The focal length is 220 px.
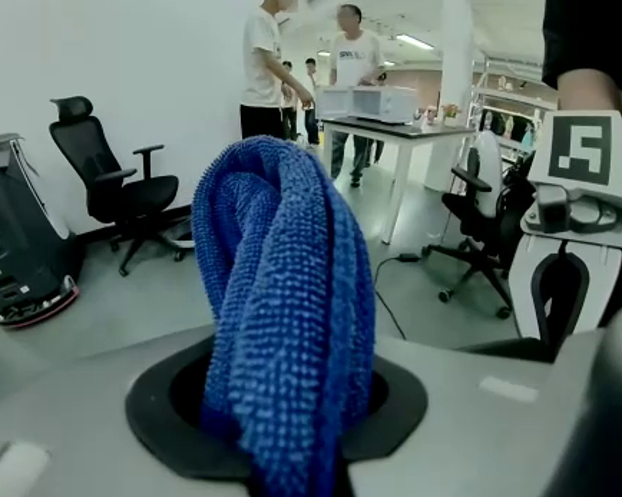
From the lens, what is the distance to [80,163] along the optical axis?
73.1cm

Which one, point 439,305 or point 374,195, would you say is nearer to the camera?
point 439,305

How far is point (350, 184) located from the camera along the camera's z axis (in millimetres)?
2300

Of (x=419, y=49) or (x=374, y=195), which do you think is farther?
(x=419, y=49)

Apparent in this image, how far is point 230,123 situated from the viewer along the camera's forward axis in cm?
146.6

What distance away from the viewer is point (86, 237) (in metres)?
1.202

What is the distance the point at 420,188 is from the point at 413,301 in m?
1.609

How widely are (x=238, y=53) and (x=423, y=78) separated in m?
6.310

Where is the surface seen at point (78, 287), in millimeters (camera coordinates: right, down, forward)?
(-1466, 322, 914)

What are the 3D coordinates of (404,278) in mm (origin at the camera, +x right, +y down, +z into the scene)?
(546, 181, 1253)

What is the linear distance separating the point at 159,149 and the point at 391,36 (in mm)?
5017

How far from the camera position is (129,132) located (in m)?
1.037

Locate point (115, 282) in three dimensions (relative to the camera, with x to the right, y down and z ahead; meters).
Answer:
(-1.198, 0.264, 1.021)

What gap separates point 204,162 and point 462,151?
2471mm

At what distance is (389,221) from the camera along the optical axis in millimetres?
1403

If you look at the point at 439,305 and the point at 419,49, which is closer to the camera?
the point at 439,305

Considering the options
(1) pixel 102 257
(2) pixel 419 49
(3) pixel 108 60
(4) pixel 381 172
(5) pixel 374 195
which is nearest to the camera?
(3) pixel 108 60

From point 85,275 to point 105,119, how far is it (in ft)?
3.647

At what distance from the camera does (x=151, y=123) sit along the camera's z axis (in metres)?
1.103

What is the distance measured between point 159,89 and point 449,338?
227.9 cm

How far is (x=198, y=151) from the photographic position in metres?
1.433

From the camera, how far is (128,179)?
1.246m

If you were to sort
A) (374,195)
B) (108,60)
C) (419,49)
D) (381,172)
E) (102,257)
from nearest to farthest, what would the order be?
1. (108,60)
2. (102,257)
3. (374,195)
4. (381,172)
5. (419,49)
